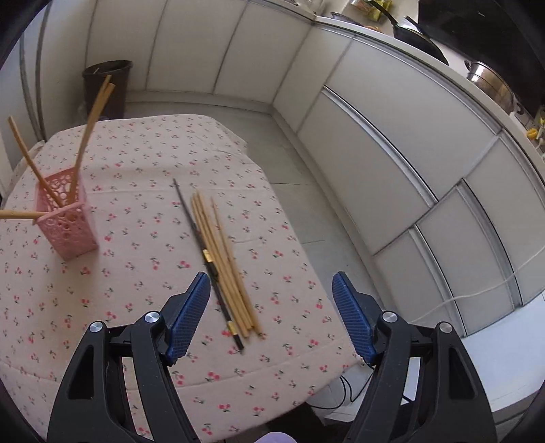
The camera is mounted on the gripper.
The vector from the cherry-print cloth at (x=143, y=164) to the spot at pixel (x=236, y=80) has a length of 100.3 cm.
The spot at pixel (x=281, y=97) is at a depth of 114.8 cm.
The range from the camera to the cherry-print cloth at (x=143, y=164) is 33.4 cm.
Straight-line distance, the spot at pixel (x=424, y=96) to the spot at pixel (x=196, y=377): 87.0 cm.
